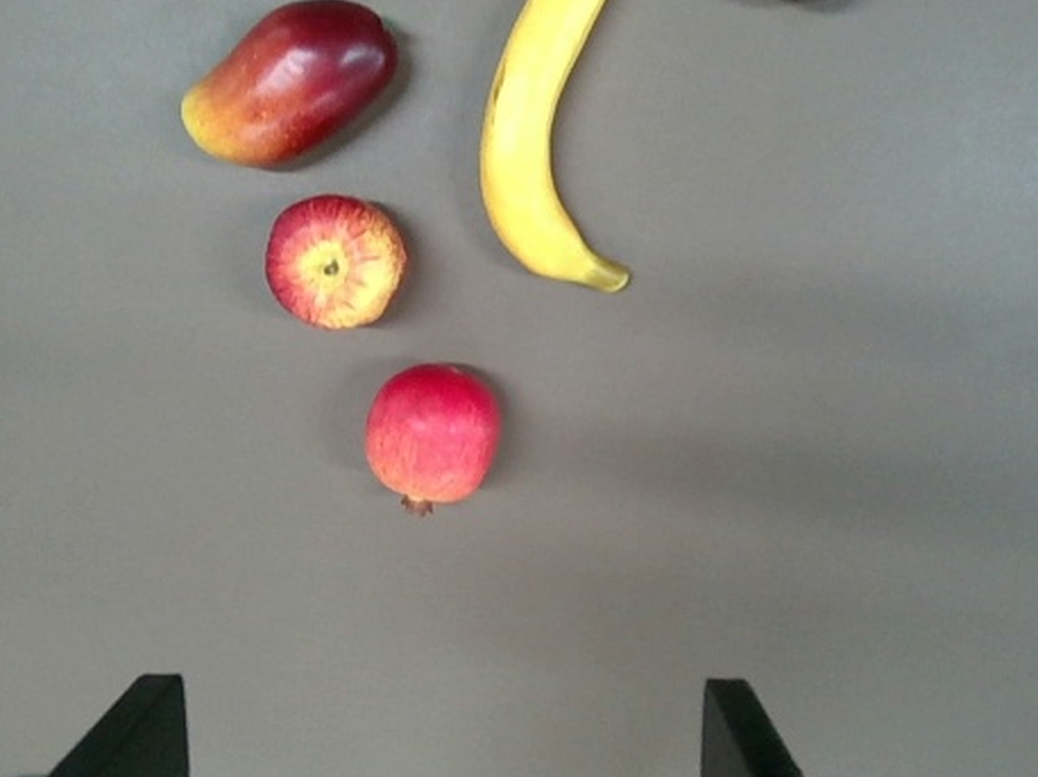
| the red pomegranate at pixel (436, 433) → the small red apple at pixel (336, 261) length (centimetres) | 11 |
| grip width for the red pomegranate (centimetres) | 7 |
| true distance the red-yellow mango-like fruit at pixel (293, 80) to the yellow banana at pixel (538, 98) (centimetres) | 13 |
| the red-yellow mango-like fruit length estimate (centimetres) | 11 |
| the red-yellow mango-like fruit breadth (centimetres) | 6 |
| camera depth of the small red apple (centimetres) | 46 |
